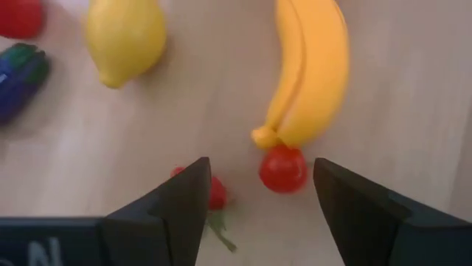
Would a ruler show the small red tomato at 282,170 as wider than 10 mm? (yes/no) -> yes
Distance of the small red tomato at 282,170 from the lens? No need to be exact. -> Approximately 0.12 m.
